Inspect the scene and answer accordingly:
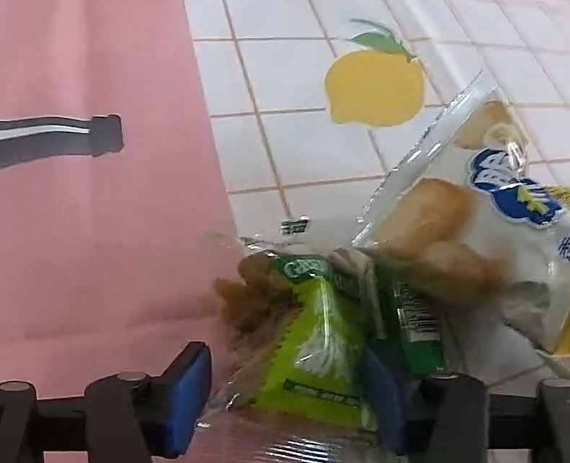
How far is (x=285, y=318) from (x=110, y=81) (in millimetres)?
138

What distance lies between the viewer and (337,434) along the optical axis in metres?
0.163

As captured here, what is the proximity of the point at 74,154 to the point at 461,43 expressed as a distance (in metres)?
0.220

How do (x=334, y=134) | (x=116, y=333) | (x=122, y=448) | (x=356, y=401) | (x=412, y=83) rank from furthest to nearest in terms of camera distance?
1. (x=412, y=83)
2. (x=334, y=134)
3. (x=116, y=333)
4. (x=356, y=401)
5. (x=122, y=448)

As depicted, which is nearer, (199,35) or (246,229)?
(246,229)

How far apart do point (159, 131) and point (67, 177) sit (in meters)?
0.042

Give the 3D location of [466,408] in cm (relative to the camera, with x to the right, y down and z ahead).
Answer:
(3.1, 3.1, 8.6)

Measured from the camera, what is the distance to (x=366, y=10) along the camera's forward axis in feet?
0.918

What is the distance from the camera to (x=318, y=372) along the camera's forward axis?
0.425 ft

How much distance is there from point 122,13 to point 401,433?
227 millimetres

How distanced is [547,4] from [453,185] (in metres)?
0.291

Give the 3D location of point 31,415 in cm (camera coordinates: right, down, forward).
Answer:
(-4.4, 3.2, 8.2)

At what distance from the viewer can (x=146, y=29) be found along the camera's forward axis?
235 mm

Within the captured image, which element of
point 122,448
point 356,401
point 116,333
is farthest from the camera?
point 116,333

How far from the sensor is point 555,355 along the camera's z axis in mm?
154

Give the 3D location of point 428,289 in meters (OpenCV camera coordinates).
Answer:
(0.041, 0.017, 0.150)

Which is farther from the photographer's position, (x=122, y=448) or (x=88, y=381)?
(x=88, y=381)

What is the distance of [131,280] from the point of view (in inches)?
6.88

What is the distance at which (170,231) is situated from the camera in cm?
18.7

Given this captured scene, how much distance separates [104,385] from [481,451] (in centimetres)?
6.9

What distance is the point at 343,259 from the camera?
141 mm

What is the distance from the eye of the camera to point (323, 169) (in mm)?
216
